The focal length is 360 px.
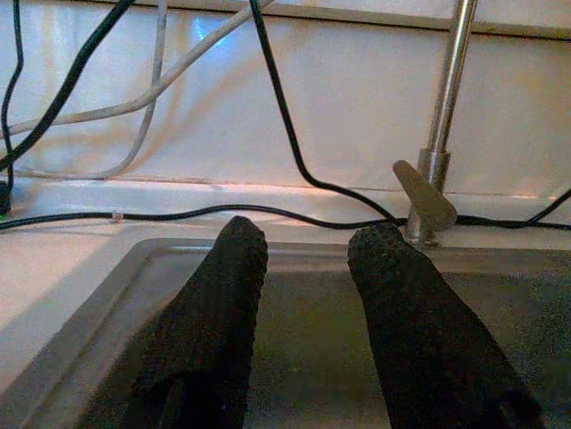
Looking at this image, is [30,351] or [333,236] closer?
[30,351]

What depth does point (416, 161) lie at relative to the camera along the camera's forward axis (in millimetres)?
376

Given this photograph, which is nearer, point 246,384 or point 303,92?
point 246,384

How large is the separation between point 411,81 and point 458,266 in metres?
0.182

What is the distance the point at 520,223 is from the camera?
39.4cm

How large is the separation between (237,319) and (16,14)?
37.4 cm

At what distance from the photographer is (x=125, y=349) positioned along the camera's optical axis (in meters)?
0.191

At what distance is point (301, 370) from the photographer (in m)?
0.309

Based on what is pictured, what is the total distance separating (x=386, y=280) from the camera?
8.1 cm

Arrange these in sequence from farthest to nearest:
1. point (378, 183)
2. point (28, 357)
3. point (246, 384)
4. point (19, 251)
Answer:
point (378, 183)
point (19, 251)
point (28, 357)
point (246, 384)

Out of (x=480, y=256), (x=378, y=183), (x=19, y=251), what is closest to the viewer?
(x=19, y=251)

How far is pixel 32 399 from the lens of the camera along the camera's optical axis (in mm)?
151

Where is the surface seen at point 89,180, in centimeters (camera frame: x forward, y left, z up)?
(35.9, 19.7, 2.8)

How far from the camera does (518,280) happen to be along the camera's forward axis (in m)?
0.313

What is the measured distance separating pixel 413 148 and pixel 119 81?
0.296m

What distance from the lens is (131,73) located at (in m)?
0.327

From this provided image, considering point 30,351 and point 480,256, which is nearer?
point 30,351

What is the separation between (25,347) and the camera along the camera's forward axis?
184 mm

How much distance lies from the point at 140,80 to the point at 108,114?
0.060 m

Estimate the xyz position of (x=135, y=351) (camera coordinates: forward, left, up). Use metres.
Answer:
(0.196, 0.083, -0.079)

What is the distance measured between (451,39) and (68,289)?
1.144 ft

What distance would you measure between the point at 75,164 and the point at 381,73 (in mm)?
315

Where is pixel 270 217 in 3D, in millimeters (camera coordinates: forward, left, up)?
(369, 15, -9)
